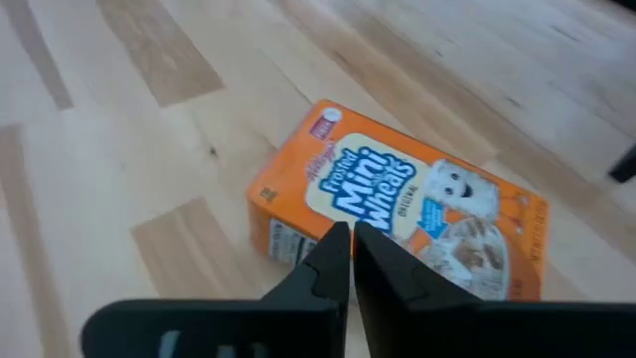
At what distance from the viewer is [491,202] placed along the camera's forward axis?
13.8 cm

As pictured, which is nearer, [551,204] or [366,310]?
[366,310]

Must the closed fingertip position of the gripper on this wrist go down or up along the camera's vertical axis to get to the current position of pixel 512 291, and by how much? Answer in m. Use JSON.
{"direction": "down", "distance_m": 0.021}

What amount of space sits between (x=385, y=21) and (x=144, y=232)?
27.6 centimetres

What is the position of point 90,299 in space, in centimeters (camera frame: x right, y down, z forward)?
(-9.9, 5.1, 13.7)

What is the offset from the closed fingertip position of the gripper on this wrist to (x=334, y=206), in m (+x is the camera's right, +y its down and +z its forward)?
(-0.005, -0.008, 0.021)

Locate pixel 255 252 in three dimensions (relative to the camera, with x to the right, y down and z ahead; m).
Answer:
(-0.032, 0.035, 0.160)

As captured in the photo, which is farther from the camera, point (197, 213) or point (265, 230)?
point (197, 213)

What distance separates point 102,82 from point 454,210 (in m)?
0.23

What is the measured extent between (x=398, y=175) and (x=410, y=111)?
0.11 metres

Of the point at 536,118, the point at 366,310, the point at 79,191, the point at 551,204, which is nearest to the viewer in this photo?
the point at 366,310

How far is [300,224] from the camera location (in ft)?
0.41

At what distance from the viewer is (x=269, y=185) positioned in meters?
0.13

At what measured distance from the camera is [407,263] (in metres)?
0.07

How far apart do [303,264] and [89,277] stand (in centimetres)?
12.3

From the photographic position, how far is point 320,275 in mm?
67

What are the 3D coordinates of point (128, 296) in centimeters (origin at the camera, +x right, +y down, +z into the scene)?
(-8.4, 5.1, 14.0)

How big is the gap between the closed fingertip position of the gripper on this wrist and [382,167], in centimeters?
4.5

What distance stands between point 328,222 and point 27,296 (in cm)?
13.1

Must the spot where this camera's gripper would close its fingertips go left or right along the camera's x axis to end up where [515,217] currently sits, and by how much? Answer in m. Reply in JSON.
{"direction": "right", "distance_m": 0.071}

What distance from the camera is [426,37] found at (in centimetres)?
30.0

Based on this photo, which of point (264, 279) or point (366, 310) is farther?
point (264, 279)

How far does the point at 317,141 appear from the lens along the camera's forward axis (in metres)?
0.15

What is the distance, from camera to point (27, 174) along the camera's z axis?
0.545 ft

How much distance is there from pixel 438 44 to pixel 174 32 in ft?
0.75

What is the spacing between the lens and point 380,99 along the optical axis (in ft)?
0.79

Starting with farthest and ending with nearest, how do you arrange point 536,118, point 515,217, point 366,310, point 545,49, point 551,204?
point 545,49, point 536,118, point 551,204, point 515,217, point 366,310
